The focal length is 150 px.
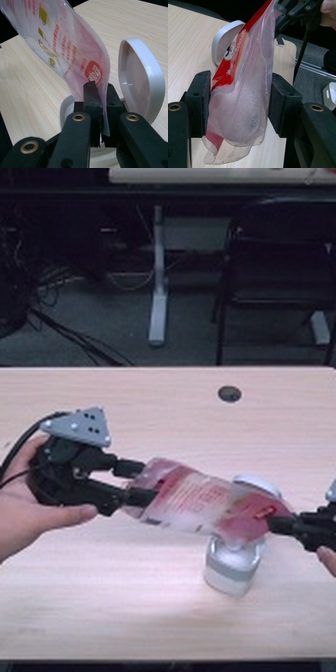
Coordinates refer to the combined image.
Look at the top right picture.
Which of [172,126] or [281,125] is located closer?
[172,126]

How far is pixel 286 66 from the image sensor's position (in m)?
0.47

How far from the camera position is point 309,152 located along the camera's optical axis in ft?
0.25

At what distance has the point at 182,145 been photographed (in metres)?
0.05

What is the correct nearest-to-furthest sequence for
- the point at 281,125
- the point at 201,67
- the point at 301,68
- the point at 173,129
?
the point at 173,129, the point at 281,125, the point at 201,67, the point at 301,68

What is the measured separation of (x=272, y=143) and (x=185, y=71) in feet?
0.88

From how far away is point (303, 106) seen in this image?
0.08 meters

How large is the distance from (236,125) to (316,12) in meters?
0.25

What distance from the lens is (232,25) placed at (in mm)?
232

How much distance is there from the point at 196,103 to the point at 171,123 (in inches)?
0.73

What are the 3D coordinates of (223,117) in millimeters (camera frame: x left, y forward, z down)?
(18, 94, 21)

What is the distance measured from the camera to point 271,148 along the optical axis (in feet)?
1.07

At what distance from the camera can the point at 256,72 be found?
0.309 feet

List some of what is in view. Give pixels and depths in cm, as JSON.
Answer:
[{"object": "pouch", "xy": [243, 101], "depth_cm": 9.4}]

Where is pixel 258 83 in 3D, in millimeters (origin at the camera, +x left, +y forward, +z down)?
(-4, 95, -1)

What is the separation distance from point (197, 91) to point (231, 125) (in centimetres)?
3.1

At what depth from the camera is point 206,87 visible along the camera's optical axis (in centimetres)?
8.7

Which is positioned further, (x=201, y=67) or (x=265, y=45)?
(x=201, y=67)
